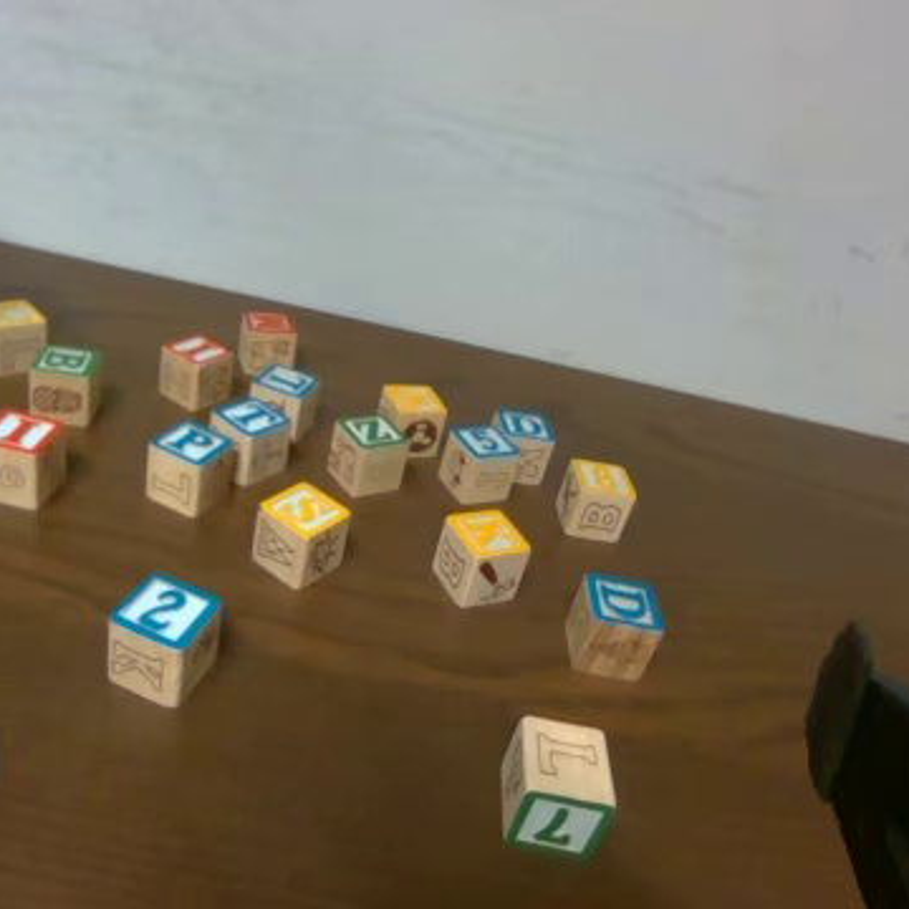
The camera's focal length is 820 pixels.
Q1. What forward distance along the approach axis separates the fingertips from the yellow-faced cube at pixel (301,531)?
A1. 9 in

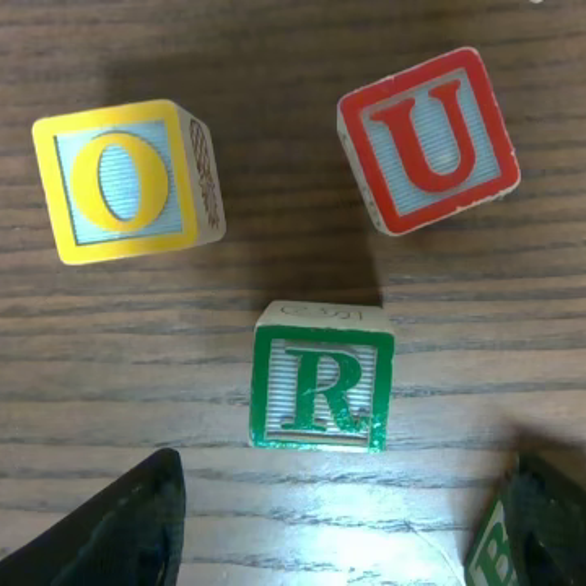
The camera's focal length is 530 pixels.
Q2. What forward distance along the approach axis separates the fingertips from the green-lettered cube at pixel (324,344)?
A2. 1 in

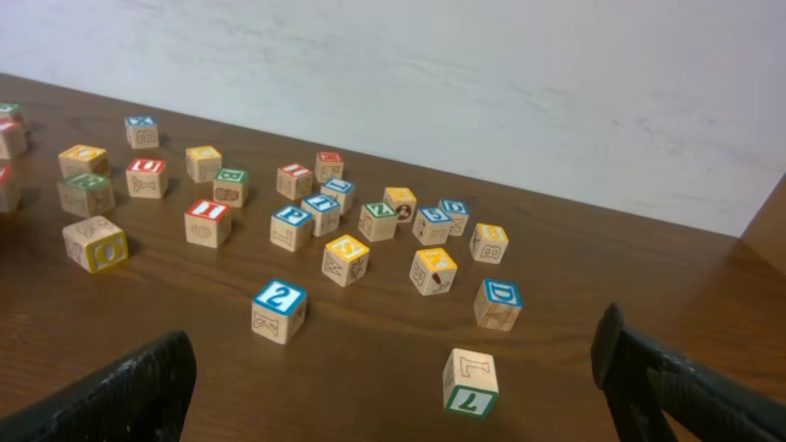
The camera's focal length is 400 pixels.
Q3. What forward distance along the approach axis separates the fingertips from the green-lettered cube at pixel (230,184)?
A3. 12 in

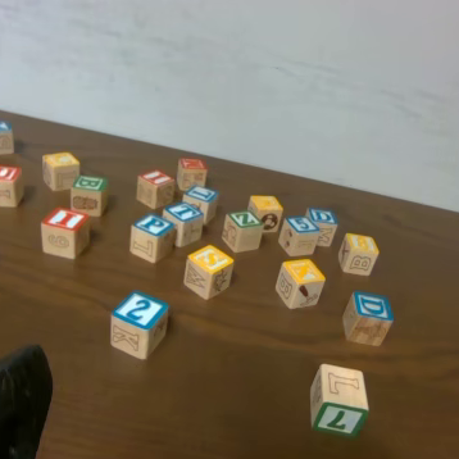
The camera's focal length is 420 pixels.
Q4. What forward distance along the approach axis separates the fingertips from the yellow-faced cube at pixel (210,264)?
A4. 9 in

